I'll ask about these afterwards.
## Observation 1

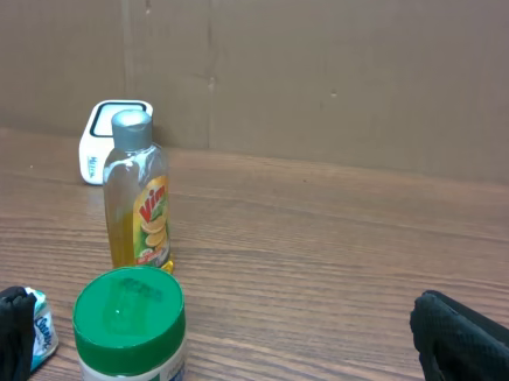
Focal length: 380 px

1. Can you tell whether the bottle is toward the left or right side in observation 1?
left
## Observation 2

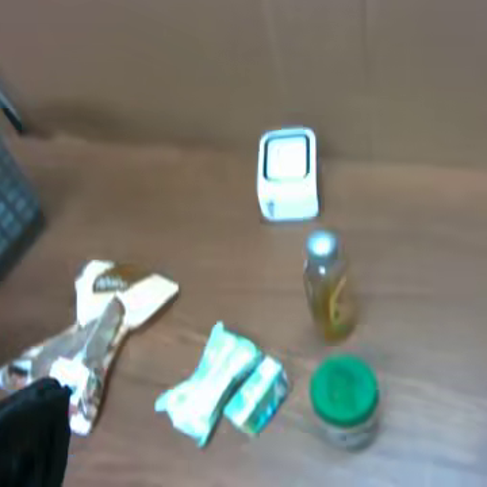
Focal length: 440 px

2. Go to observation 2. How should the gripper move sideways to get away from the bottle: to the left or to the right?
left
